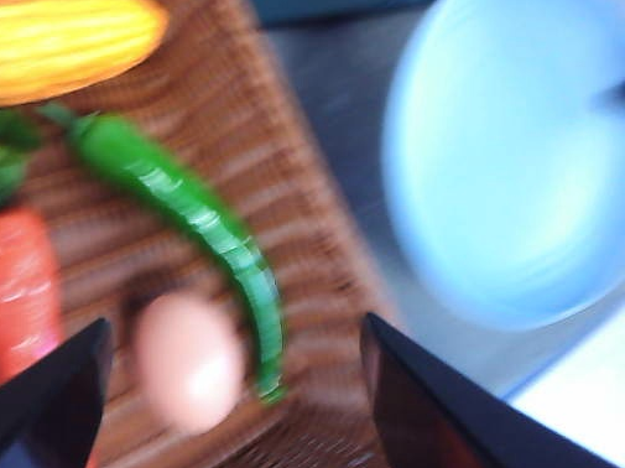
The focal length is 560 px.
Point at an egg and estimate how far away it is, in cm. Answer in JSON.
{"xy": [186, 343], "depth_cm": 23.8}
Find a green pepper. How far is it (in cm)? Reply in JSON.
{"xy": [118, 152], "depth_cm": 25.4}
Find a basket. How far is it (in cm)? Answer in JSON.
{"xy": [211, 95], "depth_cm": 29.8}
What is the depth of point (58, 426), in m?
0.09
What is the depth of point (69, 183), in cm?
27.2
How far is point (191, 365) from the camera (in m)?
0.23
